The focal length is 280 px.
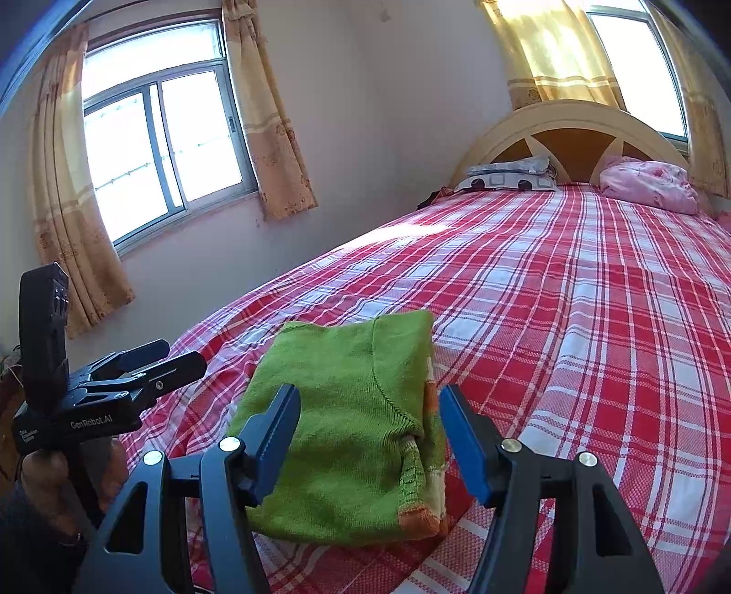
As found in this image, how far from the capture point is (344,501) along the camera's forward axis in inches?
6.29

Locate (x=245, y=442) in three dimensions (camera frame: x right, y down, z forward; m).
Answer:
(-0.041, 0.043, 0.080)

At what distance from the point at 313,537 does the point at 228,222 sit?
1504 mm

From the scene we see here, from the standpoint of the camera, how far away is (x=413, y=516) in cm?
12.6

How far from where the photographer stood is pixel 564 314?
31.7cm

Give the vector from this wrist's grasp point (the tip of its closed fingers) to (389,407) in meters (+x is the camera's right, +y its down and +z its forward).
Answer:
(0.015, 0.036, 0.081)

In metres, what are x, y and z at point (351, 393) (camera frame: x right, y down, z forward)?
(-0.014, 0.068, 0.237)

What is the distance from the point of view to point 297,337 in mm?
357

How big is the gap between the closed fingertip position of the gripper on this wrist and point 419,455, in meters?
0.08

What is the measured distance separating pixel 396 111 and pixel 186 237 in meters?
1.74

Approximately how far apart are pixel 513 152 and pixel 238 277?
1800 mm

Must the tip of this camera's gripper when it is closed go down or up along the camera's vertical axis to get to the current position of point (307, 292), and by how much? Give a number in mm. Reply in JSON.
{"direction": "up", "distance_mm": 84}

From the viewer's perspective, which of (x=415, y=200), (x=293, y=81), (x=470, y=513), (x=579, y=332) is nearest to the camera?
(x=470, y=513)

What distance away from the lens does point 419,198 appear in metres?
2.05

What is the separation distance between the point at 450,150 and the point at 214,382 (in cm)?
198.8

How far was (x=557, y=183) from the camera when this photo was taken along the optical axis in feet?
4.04

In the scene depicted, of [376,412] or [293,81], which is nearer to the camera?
[376,412]

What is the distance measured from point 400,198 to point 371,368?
2091mm

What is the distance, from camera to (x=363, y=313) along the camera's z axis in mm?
460

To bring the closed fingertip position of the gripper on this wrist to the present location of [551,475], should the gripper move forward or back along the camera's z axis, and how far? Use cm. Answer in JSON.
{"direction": "back", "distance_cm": 6.7}

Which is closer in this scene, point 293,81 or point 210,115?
point 210,115

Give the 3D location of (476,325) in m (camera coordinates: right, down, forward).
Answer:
(0.143, 0.014, 0.353)

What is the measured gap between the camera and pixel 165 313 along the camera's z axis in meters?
1.14

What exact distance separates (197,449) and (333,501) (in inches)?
9.24

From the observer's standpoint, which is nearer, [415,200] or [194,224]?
[194,224]

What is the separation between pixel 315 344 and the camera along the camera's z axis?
33.7 centimetres

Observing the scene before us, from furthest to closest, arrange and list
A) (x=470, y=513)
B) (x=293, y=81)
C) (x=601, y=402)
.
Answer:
1. (x=293, y=81)
2. (x=601, y=402)
3. (x=470, y=513)
